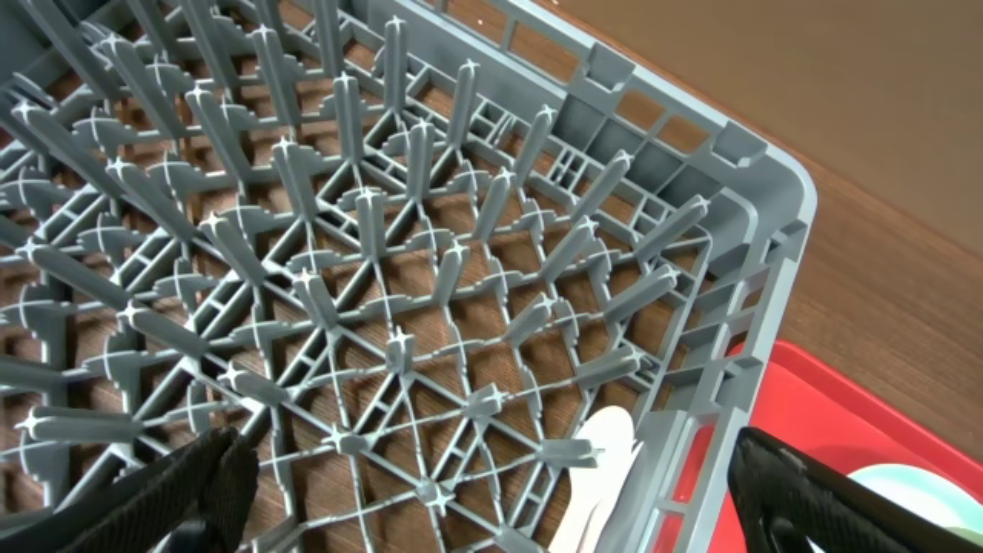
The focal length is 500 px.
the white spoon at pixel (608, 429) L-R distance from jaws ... right 0.073 m
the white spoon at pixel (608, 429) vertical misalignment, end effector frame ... down 0.143 m
